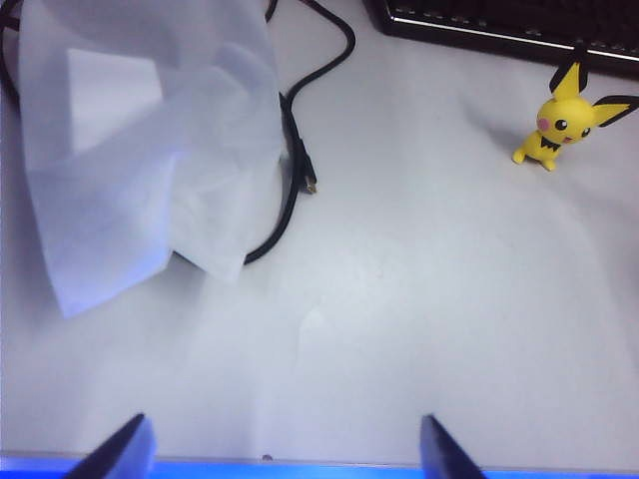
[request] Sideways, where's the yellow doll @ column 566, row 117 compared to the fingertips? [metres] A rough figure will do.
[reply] 0.15m right
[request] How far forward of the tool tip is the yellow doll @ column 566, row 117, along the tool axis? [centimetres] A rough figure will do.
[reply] 21cm
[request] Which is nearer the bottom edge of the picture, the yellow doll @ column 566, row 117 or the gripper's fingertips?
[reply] the gripper's fingertips
